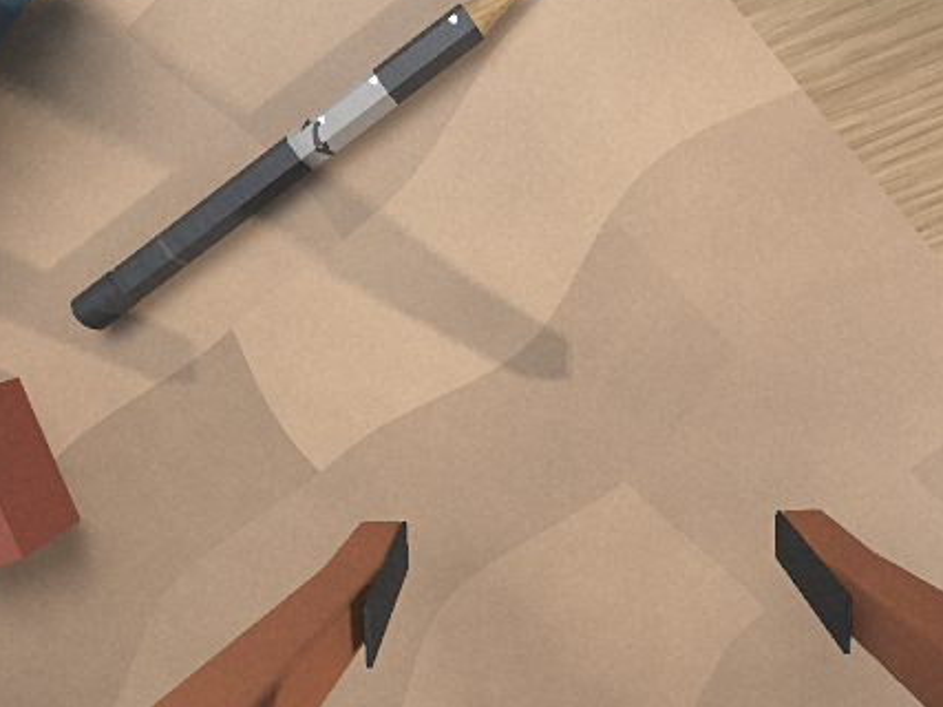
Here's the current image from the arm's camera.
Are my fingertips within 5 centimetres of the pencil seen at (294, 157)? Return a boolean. false
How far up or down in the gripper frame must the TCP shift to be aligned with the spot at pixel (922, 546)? down by 2.1 centimetres
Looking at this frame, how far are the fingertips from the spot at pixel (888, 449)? 9.1 centimetres
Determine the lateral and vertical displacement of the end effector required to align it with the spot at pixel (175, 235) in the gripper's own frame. left by 9.8 centimetres, up by 6.2 centimetres
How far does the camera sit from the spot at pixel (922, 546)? 20.4 centimetres
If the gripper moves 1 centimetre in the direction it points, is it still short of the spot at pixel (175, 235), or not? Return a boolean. true
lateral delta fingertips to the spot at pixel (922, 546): right by 9.1 centimetres
